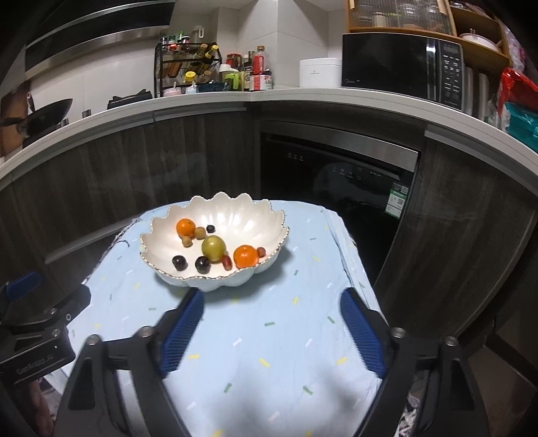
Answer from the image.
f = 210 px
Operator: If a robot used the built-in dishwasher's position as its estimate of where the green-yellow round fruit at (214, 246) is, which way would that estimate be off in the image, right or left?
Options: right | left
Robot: right
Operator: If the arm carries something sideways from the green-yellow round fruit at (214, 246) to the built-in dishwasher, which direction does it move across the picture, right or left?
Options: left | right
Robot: right
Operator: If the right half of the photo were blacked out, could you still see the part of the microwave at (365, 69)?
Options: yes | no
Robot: no
